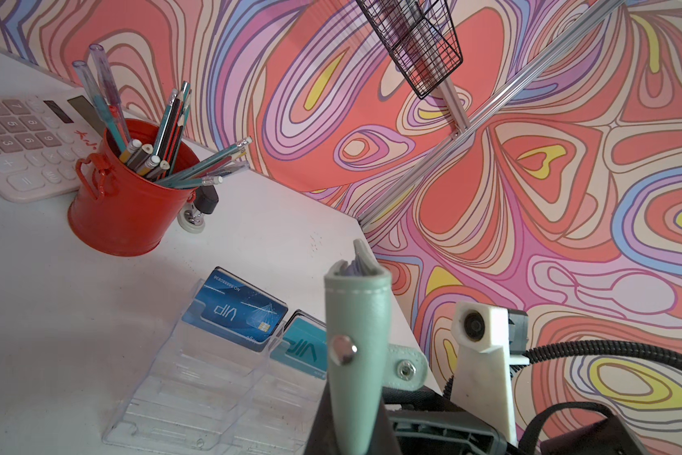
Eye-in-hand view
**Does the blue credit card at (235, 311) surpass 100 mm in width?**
No

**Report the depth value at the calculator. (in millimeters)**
293 mm

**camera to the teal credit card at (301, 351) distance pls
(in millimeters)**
321 mm

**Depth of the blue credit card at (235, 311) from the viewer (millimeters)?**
280 mm

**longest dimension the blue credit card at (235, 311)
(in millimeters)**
87 mm

